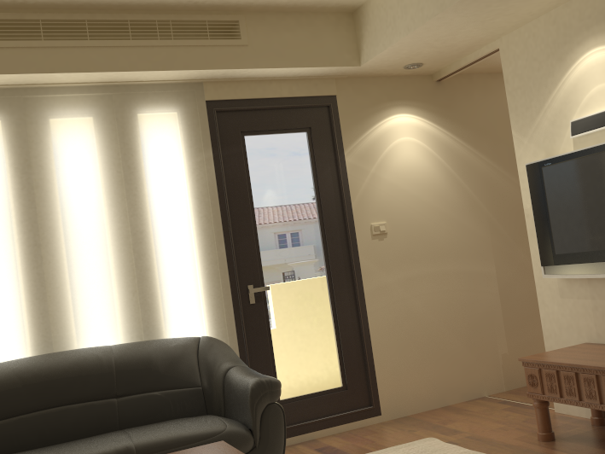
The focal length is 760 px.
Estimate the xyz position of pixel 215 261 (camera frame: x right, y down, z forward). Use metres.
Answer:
(-0.59, 0.24, 5.23)

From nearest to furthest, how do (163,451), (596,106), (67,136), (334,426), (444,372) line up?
(163,451)
(596,106)
(67,136)
(334,426)
(444,372)

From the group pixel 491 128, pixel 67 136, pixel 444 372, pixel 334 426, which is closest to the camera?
pixel 67 136

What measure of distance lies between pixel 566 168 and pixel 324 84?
196 cm

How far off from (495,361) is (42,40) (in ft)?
13.3

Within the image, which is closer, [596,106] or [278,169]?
[596,106]

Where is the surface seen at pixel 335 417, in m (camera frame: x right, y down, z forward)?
(0.24, 1.37, 5.46)

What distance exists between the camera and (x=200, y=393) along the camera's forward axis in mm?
4671

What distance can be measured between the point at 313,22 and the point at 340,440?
2933 mm

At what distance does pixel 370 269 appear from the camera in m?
5.67

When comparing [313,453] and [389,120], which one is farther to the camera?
[389,120]

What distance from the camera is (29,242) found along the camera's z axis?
4.82 meters

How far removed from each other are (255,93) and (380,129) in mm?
1023

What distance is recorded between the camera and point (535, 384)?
4.40 metres

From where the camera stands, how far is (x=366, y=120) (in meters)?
5.78

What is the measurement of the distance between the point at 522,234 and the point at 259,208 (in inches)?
89.5

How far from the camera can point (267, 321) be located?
5.39 m

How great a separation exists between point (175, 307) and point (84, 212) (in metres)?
0.85

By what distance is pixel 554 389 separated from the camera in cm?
424

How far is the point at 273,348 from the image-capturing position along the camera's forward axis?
540 centimetres

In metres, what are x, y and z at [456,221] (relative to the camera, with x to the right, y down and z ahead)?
(1.23, -0.04, 5.98)

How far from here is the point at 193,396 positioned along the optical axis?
183 inches

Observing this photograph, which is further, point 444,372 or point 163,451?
point 444,372
